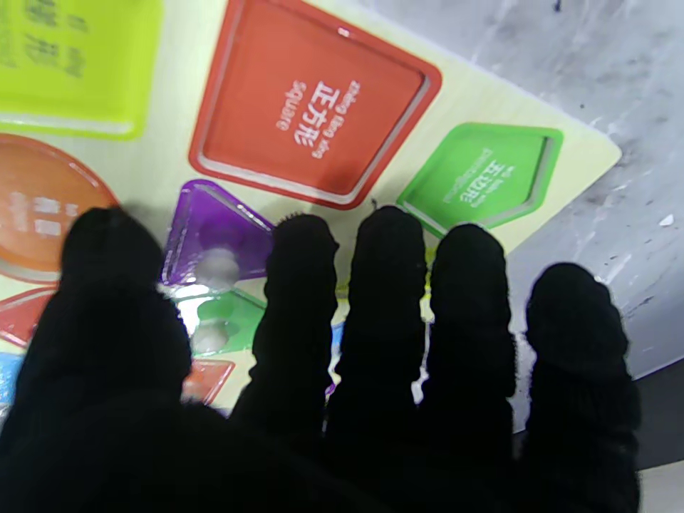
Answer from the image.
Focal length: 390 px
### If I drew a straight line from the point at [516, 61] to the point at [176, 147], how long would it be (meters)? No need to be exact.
Best guess: 0.09 m.

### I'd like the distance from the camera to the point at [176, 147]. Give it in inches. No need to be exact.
Somewhere near 4 in.

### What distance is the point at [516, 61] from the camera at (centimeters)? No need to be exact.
Somewhere near 10 cm.

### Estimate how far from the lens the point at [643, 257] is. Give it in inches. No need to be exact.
The camera is 8 in from the point at [643, 257].

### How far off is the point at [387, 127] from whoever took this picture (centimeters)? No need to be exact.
Its depth is about 10 cm.

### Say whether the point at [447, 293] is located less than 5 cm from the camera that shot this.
No.

